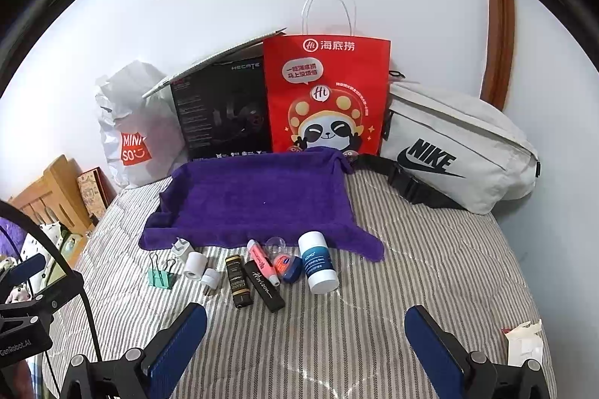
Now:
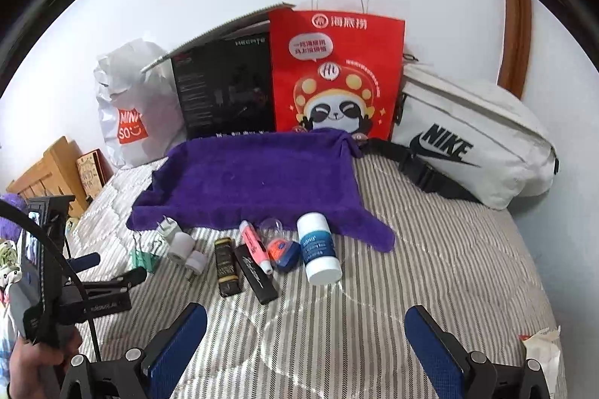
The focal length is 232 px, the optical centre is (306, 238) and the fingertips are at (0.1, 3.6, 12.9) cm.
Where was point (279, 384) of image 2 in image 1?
[291, 378]
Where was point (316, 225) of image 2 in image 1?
[315, 242]
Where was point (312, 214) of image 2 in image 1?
[311, 233]
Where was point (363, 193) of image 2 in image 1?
[355, 207]
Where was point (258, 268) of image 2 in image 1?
[267, 281]
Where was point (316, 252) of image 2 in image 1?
[316, 266]
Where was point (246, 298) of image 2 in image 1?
[257, 308]
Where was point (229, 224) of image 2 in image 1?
[236, 242]
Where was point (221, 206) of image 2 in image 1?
[226, 225]
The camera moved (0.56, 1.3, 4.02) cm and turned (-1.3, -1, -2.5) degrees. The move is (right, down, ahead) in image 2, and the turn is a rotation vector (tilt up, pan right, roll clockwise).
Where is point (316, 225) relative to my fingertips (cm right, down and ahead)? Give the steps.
Same point in image 1: (315, 242)
Lens distortion: small
Without the rotation = (315, 242) rotated by (1.3, 1, 2.5) degrees = (319, 237)
Disparity in y = 237 - 225 = 12 px
Pixels from centre = 237 - 238 = -1 px
Depth = (focal length * move down - pixels from centre * move ahead) / disparity = (232 * 1.3 - (-1) * 4.02) / 12 = (301.6 - (-4.02)) / 12 = 305.62 / 12 = 25.5 cm
Right of the camera = (x - centre x) * depth / focal length = (316 - 306) * 25.5 / 232 = 1.1 cm
Down from the camera = (y - centre y) * depth / focal length = (225 - 238) * 25.5 / 232 = -1.4 cm
From the fingertips = (right, down, depth) - fingertips = (1.1, -1.4, 25.5) - (0.1, 3.6, 12.9) = (1.0, -5.0, 12.6) cm
If I closed now, would that point be between the fingertips? no
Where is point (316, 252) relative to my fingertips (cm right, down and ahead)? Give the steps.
Same point in image 1: (316, 266)
Lens distortion: small
Without the rotation = (316, 266) rotated by (1.3, 1, 2.5) degrees = (319, 261)
Disparity in y = 261 - 252 = 9 px, too small to triangulate
Depth ~ 23.1 cm
Right of the camera = (x - centre x) * depth / focal length = (316 - 306) * 23.1 / 232 = 1.0 cm
Down from the camera = (y - centre y) * depth / focal length = (252 - 238) * 23.1 / 232 = 1.4 cm
From the fingertips = (right, down, depth) - fingertips = (1.0, 1.4, 23.1) - (0.1, 3.6, 12.9) = (0.9, -2.2, 10.2) cm
If I closed now, would that point be between the fingertips? no
